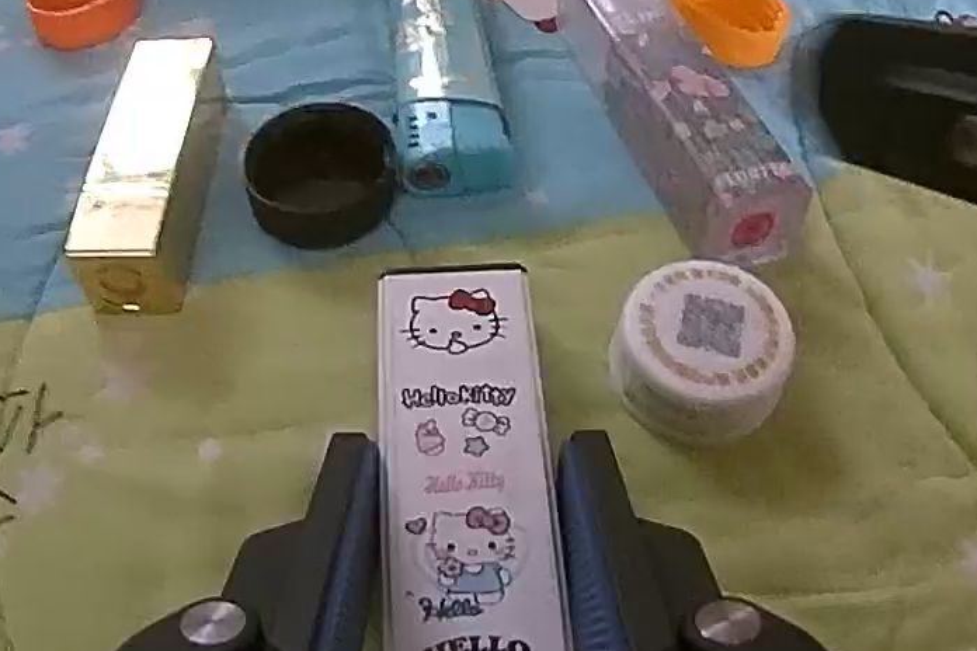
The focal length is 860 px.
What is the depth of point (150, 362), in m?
0.14
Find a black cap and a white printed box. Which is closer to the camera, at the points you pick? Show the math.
Black cap: at (322, 163), depth ≈ 16.7 cm
White printed box: at (469, 531), depth ≈ 11.3 cm
Comparison: 11.3 < 16.7
Closer to the camera: white printed box
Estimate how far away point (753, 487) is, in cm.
12.9
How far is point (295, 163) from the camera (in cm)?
16.6
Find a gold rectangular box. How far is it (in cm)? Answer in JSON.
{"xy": [134, 226], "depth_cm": 14.2}
